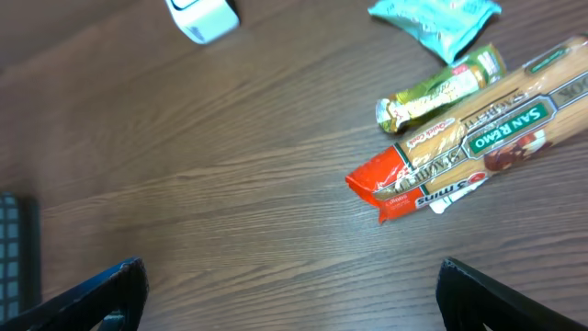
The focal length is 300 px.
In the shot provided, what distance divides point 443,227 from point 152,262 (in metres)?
0.452

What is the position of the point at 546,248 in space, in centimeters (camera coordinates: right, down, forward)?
(26.9, 8.9, 31.1)

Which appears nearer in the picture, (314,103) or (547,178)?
(547,178)

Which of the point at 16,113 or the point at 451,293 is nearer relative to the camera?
the point at 451,293

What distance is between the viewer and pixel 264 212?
1.436 feet

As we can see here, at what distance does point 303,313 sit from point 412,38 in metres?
0.393

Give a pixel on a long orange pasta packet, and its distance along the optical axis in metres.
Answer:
[469,146], 0.282 metres

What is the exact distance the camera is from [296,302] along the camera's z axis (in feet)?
1.327

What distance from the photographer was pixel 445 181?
295mm

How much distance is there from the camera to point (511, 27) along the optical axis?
1.138ft

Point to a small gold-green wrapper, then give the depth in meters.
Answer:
[441,90], 0.319 meters

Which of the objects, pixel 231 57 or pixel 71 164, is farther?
pixel 71 164

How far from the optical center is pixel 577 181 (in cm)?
30.9

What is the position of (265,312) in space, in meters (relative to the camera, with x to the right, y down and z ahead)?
(-0.037, 0.209, 0.419)

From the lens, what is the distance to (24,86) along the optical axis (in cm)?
71.9

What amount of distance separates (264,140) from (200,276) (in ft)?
0.771

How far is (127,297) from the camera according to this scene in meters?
0.084

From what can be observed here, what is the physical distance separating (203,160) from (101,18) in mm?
433

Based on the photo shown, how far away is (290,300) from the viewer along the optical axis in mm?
408
